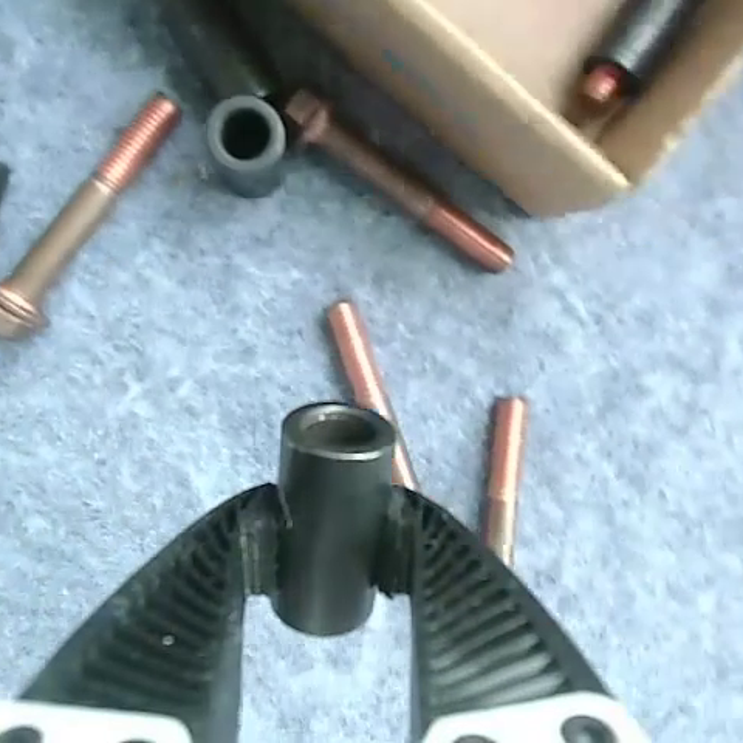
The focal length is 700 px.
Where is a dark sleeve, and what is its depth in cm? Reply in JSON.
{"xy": [330, 465], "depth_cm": 10.2}
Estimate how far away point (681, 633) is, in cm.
21.6
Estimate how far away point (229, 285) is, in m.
0.19
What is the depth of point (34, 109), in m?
0.18
